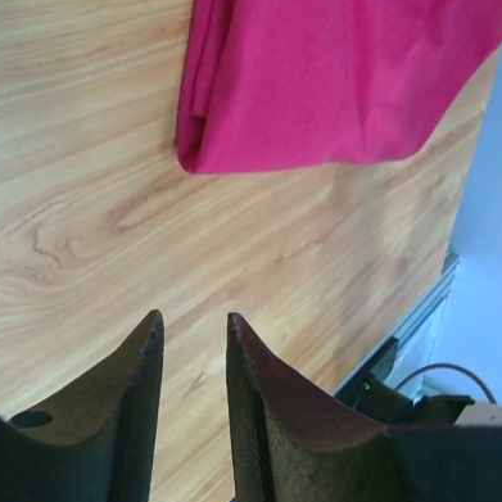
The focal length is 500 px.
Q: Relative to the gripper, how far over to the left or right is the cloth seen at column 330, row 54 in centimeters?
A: Right by 7.4 cm
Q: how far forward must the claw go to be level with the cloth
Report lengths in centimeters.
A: 18.5 cm
